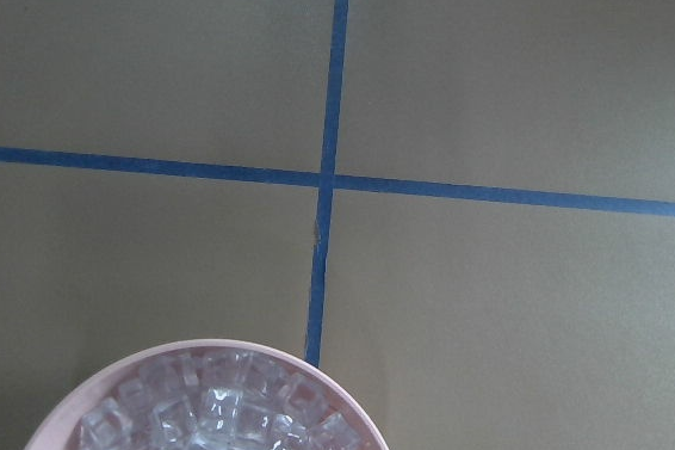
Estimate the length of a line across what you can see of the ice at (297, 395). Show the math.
Physical size ~ 3.0 cm
Opposite edges: (283, 387), (324, 412)
Size in the image = sqrt((324 - 283)**2 + (412 - 387)**2) = 48 px
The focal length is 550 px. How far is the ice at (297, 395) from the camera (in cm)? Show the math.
Distance = focal length * physical size / size in the image = 550 * 3.0 / 48 = 34.4 cm
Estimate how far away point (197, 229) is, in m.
0.379
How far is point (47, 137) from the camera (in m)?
0.378
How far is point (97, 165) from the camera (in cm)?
37.9
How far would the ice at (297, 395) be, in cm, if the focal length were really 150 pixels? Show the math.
Distance = focal length * physical size / size in the image = 150 * 3.0 / 48 = 9.4 cm
